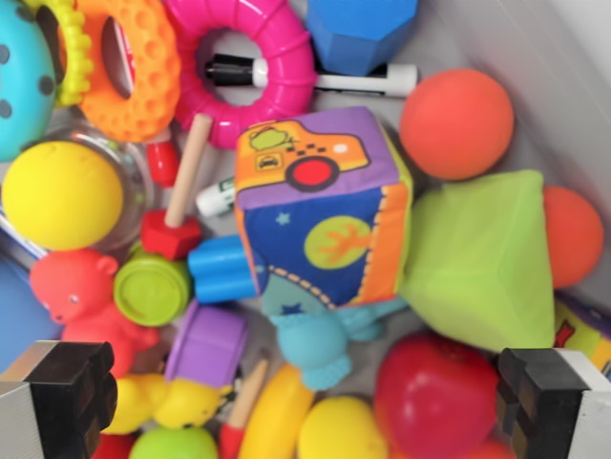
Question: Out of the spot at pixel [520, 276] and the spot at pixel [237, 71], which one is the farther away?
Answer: spot at pixel [237, 71]

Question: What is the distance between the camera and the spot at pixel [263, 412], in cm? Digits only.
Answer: 33.3

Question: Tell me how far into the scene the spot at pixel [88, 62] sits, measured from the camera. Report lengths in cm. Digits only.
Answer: 26.4

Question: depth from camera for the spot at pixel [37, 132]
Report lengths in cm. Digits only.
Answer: 27.0

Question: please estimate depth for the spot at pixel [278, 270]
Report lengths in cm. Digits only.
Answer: 23.9

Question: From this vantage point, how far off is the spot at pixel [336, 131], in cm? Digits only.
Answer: 24.6

